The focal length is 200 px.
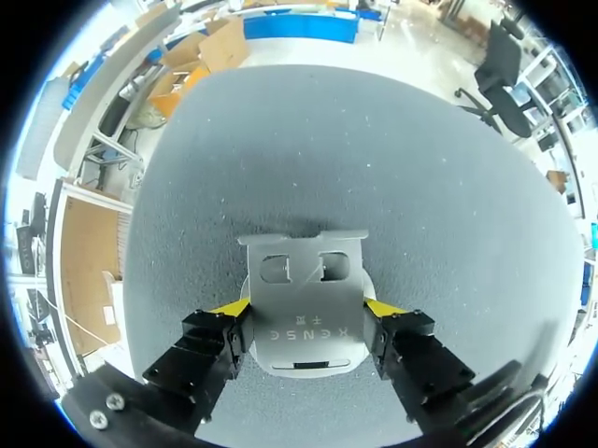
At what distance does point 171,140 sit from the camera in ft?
0.43

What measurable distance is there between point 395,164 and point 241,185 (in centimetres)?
10.9

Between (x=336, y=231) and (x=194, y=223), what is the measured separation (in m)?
0.10

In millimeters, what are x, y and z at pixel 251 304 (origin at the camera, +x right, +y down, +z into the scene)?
(-30, 39, 96)

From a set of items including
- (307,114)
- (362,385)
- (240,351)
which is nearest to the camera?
(240,351)

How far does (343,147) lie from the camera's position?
0.13 m

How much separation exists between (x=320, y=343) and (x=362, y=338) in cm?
2.3

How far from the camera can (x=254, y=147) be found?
128 millimetres

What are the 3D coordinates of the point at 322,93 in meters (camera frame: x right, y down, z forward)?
(0.012, -0.115, 0.135)

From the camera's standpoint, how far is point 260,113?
0.13 meters

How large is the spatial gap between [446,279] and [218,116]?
223mm

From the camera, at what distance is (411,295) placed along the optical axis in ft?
0.37

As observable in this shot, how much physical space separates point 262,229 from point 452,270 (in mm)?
139

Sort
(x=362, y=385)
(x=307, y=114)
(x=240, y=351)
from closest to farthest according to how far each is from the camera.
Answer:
(x=240, y=351)
(x=362, y=385)
(x=307, y=114)

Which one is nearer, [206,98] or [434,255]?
[434,255]

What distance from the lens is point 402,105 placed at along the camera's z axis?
13.3cm

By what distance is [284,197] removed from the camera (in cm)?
12.3

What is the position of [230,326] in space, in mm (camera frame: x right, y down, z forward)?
(-32, 40, 70)

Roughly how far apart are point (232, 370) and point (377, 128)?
0.578ft

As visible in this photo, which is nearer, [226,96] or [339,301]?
[339,301]

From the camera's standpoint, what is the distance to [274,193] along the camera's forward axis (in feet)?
0.40

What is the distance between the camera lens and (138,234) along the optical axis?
12.1 cm

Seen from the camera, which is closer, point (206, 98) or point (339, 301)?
point (339, 301)
